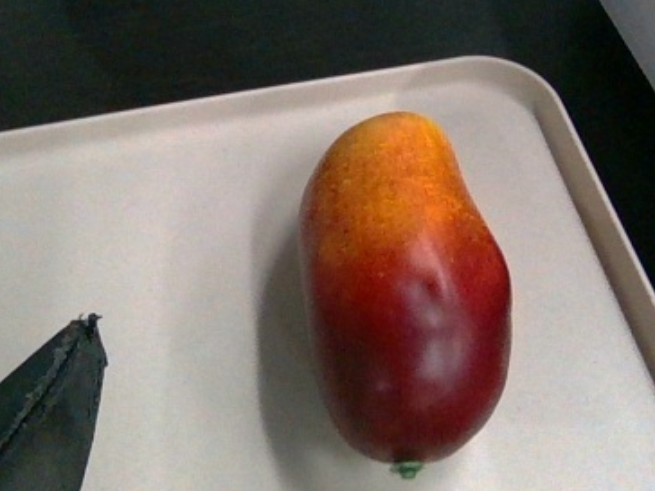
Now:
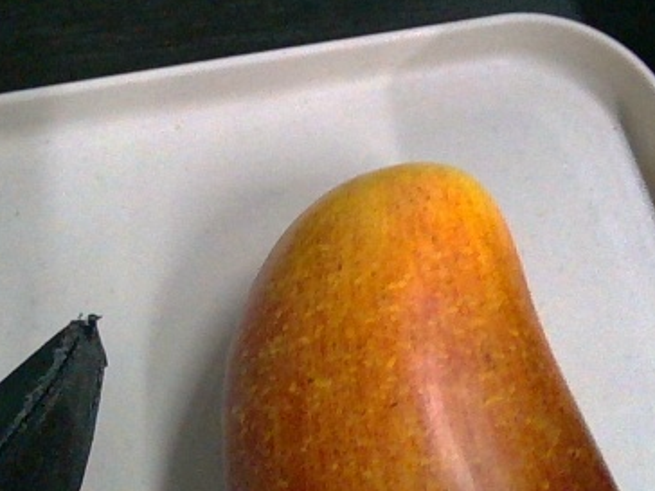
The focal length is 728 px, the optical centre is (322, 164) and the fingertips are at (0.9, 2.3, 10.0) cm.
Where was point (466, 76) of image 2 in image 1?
[441, 93]
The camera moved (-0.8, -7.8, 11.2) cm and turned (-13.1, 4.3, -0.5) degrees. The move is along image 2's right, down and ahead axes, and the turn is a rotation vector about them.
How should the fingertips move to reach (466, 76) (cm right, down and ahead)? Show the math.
Match in image 1: (441, 93)
Lens distortion: small
With the camera's turn undone = (441, 93) rotated by (13.1, -4.3, 0.5) degrees = (391, -80)
Disparity in y = -80 - 76 = -156 px
Pixels from centre = -80 - 164 = -244 px
Depth = (focal length * move down - pixels from centre * move ahead) / disparity = (728 * (-7.8) - (-244) * 11.2) / (-156) = (-5678.4 - (-2732.8)) / (-156) = -2945.6 / (-156) = 18.9 cm
Right of the camera = (x - centre x) * depth / focal length = (466 - 322) * 18.9 / 728 = 3.7 cm
Down from the camera = (y - centre y) * depth / focal length = (76 - 164) * 18.9 / 728 = -2.3 cm
Offset = (right, down, depth) - fingertips = (3.7, -2.3, 18.9) - (0.9, 2.3, 10.0) = (2.8, -4.6, 8.9) cm
Would closing now pinch that exact spot? no
